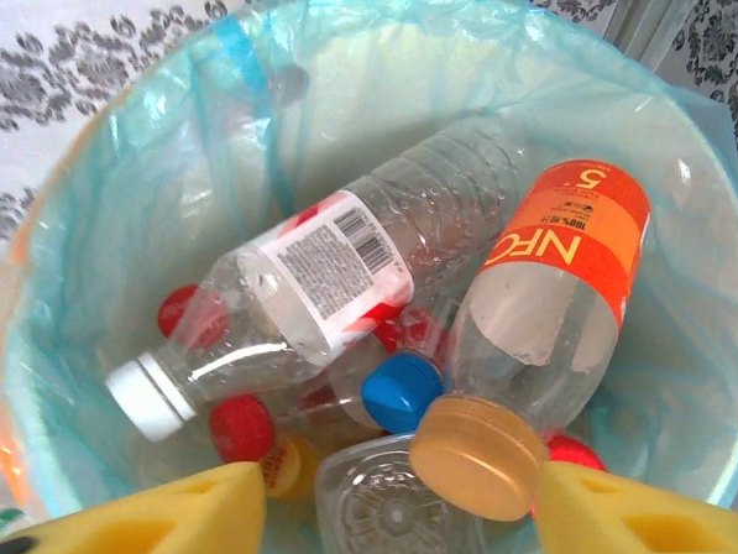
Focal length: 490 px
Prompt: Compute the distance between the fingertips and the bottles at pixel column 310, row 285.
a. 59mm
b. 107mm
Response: b.

